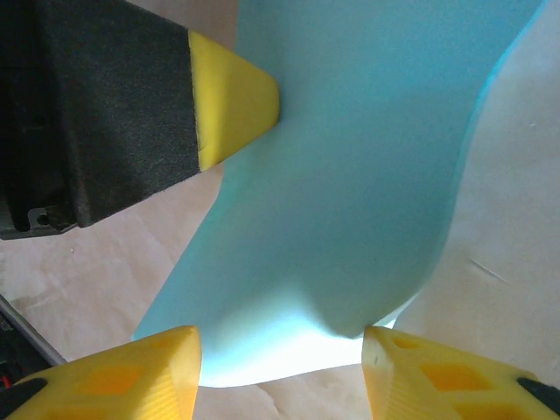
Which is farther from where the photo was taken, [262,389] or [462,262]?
[262,389]

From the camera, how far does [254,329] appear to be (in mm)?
135

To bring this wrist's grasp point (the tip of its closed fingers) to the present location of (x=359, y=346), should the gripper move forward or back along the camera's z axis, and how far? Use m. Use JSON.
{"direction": "forward", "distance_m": 0.021}

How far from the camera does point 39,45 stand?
76 mm

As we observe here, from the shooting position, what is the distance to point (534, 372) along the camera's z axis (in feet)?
0.29

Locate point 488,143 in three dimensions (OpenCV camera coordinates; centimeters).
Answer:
(5.3, -1.8, 8.7)

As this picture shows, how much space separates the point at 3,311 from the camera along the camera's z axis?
305 mm

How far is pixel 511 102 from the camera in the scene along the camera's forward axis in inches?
3.28

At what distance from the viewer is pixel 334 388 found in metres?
0.12

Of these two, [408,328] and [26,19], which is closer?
[26,19]

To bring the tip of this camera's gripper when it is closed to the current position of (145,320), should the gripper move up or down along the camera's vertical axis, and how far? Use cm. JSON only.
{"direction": "down", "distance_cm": 2.1}

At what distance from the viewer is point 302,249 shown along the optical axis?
12.3 cm

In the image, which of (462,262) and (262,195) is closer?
(462,262)

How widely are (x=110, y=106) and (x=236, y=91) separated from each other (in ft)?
0.11

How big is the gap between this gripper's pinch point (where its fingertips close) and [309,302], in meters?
0.03

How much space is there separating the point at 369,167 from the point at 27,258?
0.916ft

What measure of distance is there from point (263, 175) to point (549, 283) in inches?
3.56

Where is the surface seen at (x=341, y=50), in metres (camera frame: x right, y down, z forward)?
(0.019, -0.050, 0.105)

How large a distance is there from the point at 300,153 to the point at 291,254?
36 mm

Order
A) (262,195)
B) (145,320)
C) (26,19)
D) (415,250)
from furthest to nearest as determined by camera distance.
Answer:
(145,320)
(262,195)
(415,250)
(26,19)

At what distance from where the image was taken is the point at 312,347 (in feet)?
0.40

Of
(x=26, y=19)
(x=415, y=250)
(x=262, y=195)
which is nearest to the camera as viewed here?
(x=26, y=19)

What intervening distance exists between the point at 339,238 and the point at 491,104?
5.6 centimetres

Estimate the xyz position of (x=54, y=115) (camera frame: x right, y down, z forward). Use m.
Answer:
(-0.053, -0.023, 0.081)

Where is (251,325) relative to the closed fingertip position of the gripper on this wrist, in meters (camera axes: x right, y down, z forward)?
(-0.012, 0.009, 0.042)

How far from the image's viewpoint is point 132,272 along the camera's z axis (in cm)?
18.5
